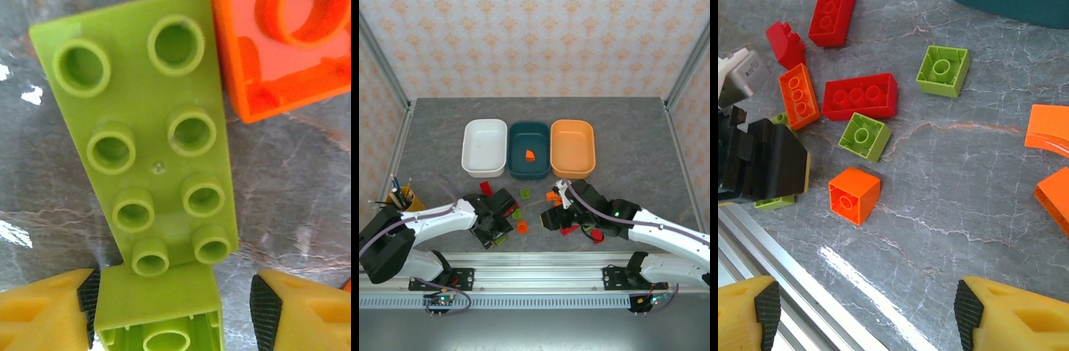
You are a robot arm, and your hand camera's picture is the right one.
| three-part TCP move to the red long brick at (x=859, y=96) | 0.6 cm left, 2.4 cm up, 19.9 cm forward |
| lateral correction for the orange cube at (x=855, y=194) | 0.9 cm left |
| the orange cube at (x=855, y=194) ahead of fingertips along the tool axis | 12.9 cm |
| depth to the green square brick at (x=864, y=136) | 25.2 cm |
